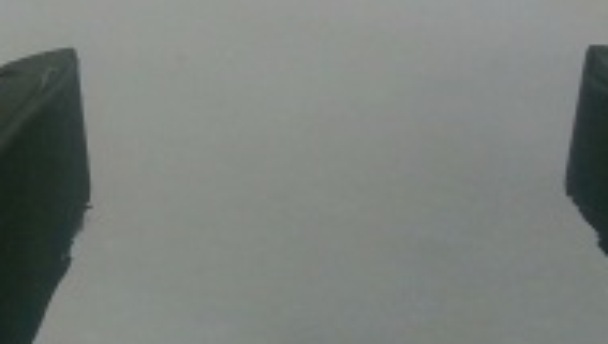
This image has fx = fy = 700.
Input: How do the point at x=110, y=271 and the point at x=239, y=75 compare, which is closer to the camera?
Output: the point at x=110, y=271
Input: Depth to the point at x=94, y=207, please.
Output: 17.9 centimetres
Input: How far back from the lens is the point at x=255, y=36?
Output: 20.4 centimetres
Input: 10 centimetres — is the point at x=548, y=91 closer than that to the camera?
Output: nope
Input: Quick sanity check: the point at x=593, y=181 more than 14 centimetres out from the camera?
Output: nope
Input: What's the depth of the point at x=509, y=40 in this frame?
Output: 20.2 centimetres
